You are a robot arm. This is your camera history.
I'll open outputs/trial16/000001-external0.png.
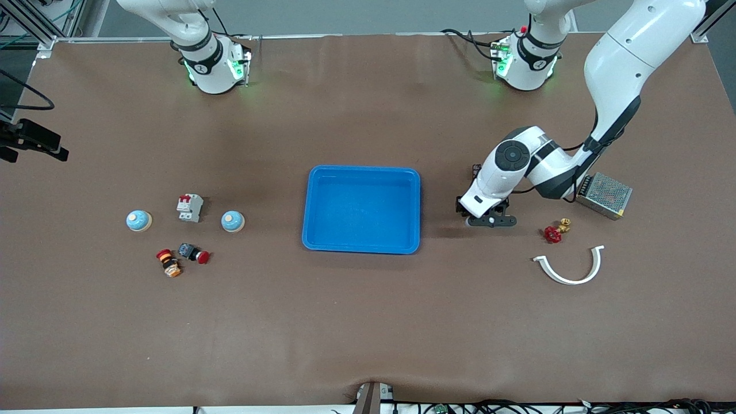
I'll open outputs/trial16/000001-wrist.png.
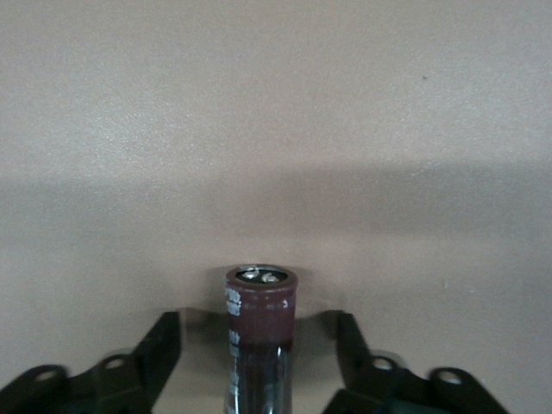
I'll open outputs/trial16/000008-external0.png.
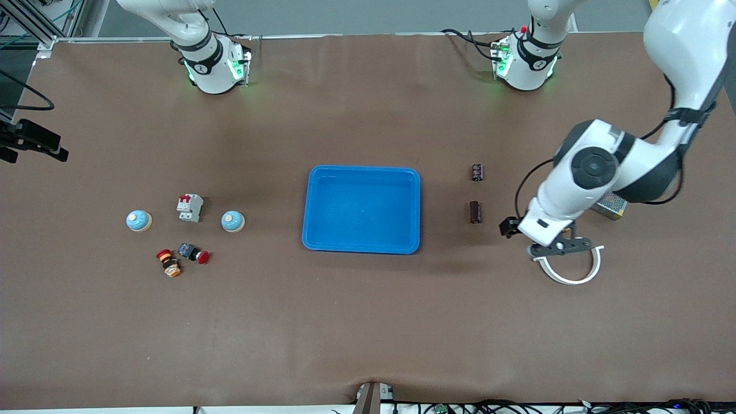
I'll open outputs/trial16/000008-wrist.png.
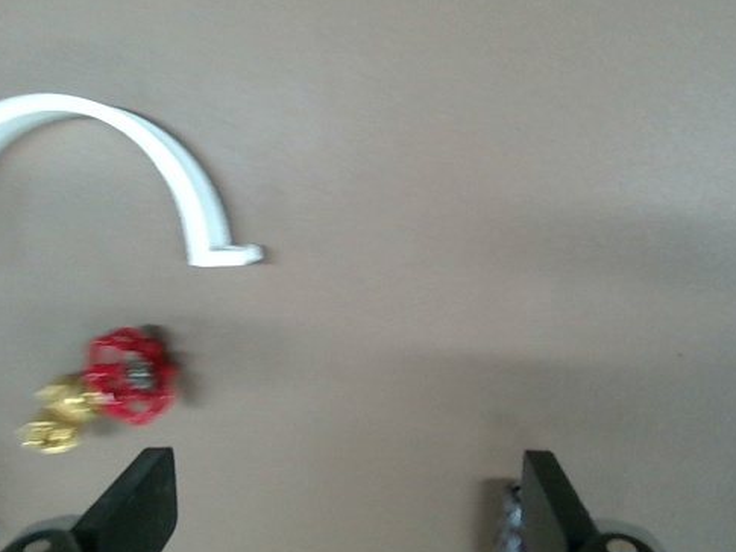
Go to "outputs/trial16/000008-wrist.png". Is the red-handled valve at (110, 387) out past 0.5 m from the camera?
no
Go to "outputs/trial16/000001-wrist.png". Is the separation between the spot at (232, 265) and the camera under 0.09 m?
no
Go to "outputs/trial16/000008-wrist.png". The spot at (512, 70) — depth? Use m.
0.291 m
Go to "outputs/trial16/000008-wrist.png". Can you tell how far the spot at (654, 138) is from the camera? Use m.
0.289 m
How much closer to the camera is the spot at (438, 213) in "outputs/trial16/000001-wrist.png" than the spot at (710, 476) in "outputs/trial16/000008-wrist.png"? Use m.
0.168 m
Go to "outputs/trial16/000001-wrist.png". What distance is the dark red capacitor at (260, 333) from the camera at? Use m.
0.123 m
